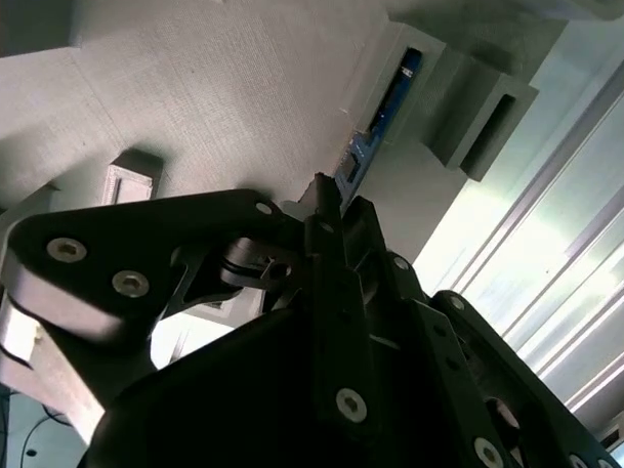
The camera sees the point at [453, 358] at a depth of 9 cm.
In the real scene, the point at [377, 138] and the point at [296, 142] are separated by 4 cm, point to point.
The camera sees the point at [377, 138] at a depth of 14 cm.
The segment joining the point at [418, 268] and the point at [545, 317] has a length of 8 cm.
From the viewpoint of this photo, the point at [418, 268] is 20 cm away.
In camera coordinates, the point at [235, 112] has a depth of 16 cm.
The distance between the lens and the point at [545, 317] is 22 cm.
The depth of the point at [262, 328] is 8 cm.
